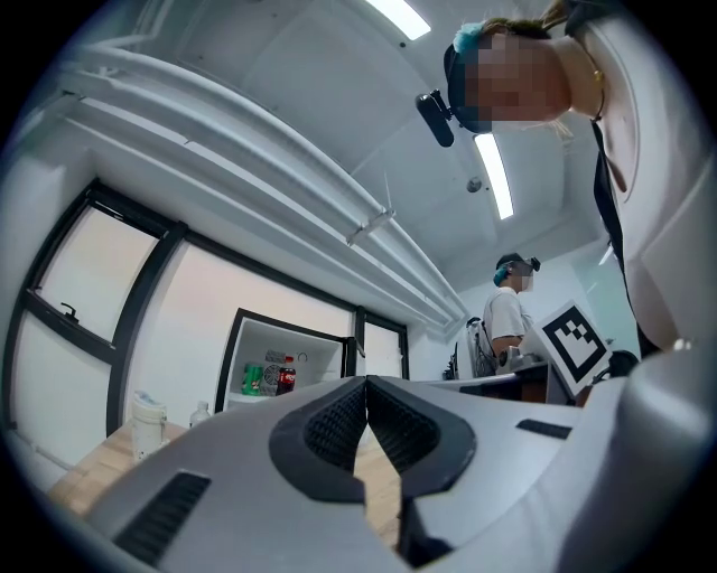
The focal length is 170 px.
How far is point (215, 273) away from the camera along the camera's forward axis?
95.2 centimetres

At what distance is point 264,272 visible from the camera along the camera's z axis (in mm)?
1194

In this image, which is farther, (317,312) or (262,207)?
(317,312)

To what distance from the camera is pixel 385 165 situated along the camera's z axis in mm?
1802

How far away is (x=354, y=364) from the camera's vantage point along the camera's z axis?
604 mm

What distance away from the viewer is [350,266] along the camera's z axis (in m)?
1.494

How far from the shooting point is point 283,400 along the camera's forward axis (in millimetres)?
74

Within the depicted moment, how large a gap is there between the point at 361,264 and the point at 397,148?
4.852ft

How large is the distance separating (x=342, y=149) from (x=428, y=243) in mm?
2096

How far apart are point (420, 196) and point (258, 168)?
210.5 centimetres

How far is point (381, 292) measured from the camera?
5.649 feet

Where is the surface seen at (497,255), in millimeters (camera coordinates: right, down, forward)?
(2611, -598, 2658)

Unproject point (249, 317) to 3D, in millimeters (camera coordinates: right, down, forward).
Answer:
(-327, 89, 444)

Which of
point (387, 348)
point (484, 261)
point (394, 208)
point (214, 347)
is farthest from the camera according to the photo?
point (484, 261)

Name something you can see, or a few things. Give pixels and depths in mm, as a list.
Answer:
- cola bottle [288, 378]: 517 mm

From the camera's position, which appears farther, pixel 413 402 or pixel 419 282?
pixel 419 282

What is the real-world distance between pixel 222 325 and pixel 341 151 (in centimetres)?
203.4

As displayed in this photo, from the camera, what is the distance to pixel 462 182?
191.3 cm
